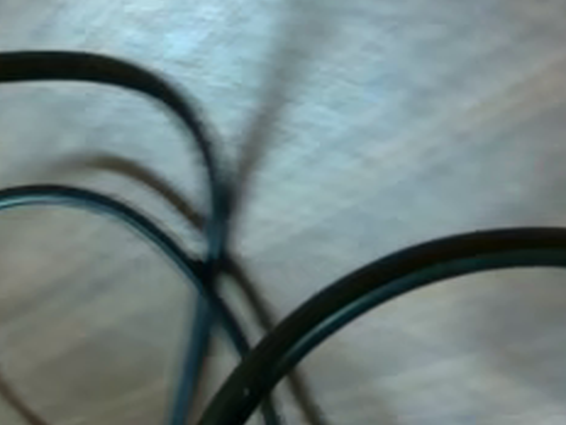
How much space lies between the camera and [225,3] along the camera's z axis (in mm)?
116

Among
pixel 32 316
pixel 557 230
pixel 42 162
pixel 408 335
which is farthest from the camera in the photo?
pixel 32 316

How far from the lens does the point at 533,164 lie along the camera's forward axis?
4.08 inches

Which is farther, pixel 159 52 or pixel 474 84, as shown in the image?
pixel 159 52

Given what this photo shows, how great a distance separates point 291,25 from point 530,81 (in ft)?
0.106

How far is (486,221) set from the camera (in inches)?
4.30

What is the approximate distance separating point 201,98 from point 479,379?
5.9 cm

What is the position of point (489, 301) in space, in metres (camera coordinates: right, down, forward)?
(0.027, 0.012, 0.113)

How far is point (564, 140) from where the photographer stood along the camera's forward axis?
3.96 inches

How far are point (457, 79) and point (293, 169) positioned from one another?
28 millimetres

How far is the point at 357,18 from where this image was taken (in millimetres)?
108

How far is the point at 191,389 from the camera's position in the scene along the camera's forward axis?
0.493ft

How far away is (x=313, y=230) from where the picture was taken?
124 mm

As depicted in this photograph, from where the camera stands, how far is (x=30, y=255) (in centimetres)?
16.3

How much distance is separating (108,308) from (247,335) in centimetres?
3.3

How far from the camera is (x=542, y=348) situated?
0.112m

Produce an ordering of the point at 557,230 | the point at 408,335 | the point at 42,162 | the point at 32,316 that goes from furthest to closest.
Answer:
the point at 32,316 > the point at 42,162 > the point at 408,335 > the point at 557,230

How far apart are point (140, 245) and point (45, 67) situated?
36mm

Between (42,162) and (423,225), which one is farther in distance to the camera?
(42,162)

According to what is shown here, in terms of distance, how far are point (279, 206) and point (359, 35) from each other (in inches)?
1.19

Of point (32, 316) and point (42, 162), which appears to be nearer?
point (42, 162)

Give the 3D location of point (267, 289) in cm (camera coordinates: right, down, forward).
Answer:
(-0.3, 1.3, 13.3)

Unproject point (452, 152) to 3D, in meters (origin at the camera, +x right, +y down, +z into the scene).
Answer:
(0.021, -0.008, 0.108)
